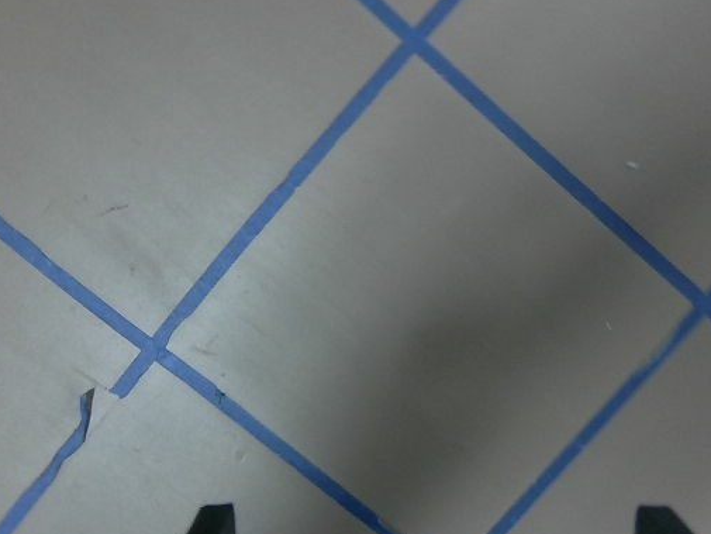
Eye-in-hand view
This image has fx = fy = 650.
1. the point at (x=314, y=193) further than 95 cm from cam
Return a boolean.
False
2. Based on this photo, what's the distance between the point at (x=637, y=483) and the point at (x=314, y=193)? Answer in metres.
0.28 m.
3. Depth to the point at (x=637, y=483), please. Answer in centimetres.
41 cm.
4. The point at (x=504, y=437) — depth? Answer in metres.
0.41 m.
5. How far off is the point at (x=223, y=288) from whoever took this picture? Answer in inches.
16 in.
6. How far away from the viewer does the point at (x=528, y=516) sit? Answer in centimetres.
42 cm.
